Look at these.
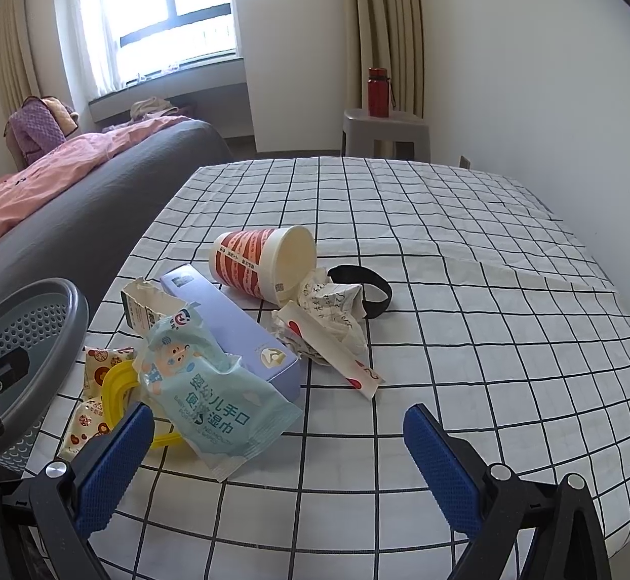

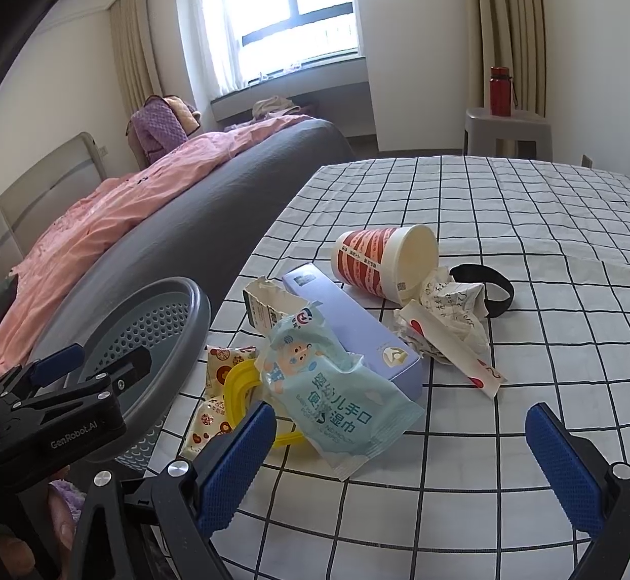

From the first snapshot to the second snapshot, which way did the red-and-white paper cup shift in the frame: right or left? Right
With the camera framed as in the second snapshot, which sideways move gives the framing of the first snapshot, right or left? Right
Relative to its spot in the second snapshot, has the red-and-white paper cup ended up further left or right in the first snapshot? Left
